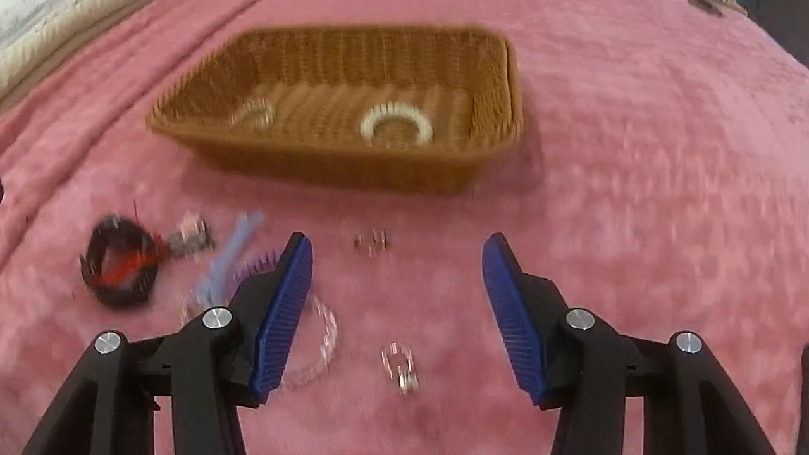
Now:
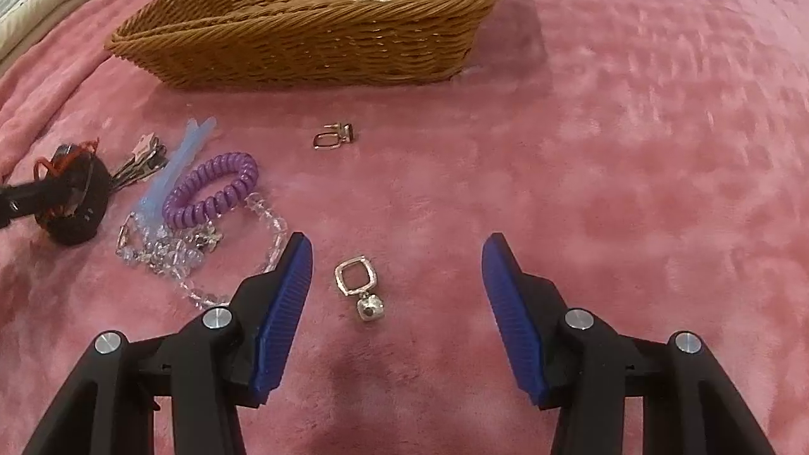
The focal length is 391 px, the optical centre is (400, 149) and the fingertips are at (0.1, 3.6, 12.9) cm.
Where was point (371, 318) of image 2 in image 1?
[409, 391]
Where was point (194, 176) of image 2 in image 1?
[249, 266]
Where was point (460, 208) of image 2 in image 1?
[474, 310]
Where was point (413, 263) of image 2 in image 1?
[440, 352]
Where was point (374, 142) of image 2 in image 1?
[406, 250]
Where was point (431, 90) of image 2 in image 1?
[450, 203]
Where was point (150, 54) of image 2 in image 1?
[196, 140]
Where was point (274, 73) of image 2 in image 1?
[312, 171]
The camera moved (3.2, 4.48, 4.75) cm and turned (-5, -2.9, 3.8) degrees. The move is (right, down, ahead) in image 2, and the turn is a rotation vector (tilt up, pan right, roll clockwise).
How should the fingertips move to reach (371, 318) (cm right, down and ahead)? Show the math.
Same point in image 1: (409, 391)
Lens distortion: too large to triangulate
Depth by eye ≈ 13.0 cm
Right of the camera ≈ -1.0 cm
Down from the camera ≈ 6.0 cm
Offset = (right, down, depth) − fingertips = (-1.0, 6.0, 13.0) − (0.1, 3.6, 12.9) = (-1.1, 2.4, 0.1) cm
Would closing now pinch that exact spot? no
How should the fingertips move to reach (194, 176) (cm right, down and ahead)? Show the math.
Same point in image 1: (249, 266)
Lens distortion: too large to triangulate
Depth by eye ≈ 18.8 cm
Right of the camera ≈ -11.0 cm
Down from the camera ≈ 1.5 cm
Offset = (right, down, depth) − fingertips = (-11.0, 1.5, 18.8) − (0.1, 3.6, 12.9) = (-11.1, -2.1, 5.9) cm
Would closing now pinch that exact spot? no
